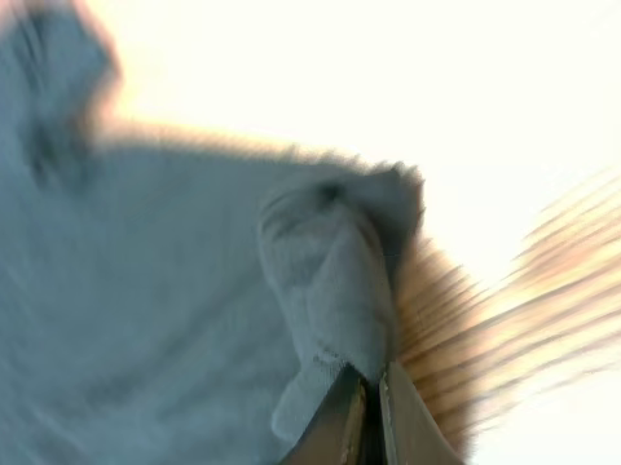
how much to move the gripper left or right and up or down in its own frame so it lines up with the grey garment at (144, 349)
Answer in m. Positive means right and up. (-0.125, -0.082)
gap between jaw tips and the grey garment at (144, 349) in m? 0.184
